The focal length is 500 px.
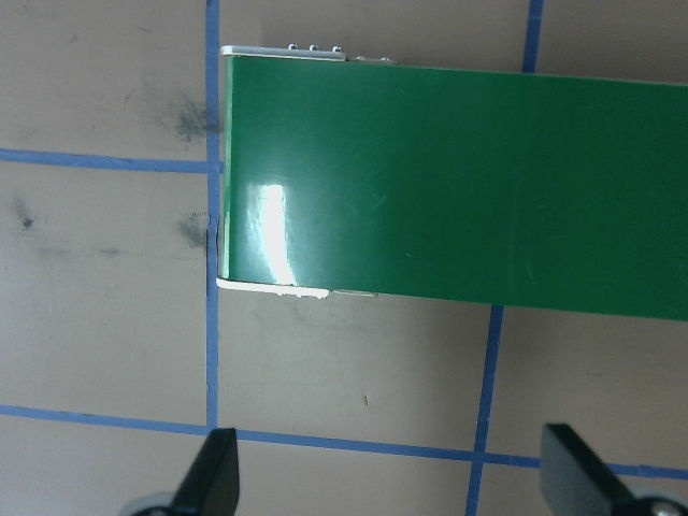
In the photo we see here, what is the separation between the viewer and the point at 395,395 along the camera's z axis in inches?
17.08

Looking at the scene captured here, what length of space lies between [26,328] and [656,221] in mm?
516

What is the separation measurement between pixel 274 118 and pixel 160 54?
0.137m

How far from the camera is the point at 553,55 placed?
1.214 ft

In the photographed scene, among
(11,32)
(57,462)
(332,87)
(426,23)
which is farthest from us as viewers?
(57,462)

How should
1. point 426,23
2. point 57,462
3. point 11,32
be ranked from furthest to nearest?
point 57,462 > point 11,32 > point 426,23

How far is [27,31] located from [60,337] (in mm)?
259

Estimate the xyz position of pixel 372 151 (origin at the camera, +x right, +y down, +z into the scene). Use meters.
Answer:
(0.015, -0.069, 0.328)

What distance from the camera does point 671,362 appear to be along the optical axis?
16.12 inches

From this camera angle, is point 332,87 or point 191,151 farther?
point 191,151

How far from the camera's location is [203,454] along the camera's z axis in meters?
0.128

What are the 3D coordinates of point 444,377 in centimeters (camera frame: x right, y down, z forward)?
(8.1, 10.6, 42.7)

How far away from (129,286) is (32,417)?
169mm

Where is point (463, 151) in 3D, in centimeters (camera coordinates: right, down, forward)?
(7.4, -6.8, 32.4)

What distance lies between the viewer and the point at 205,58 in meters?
0.390

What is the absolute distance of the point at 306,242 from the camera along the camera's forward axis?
34.0cm

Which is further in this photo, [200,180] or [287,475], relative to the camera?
[287,475]

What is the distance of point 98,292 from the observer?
1.431 ft

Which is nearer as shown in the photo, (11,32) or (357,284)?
(357,284)

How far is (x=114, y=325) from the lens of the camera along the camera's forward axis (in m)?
0.441

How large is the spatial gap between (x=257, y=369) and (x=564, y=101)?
1.049 feet

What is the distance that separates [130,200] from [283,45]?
17.9cm

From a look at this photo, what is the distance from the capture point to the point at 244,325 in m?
0.432
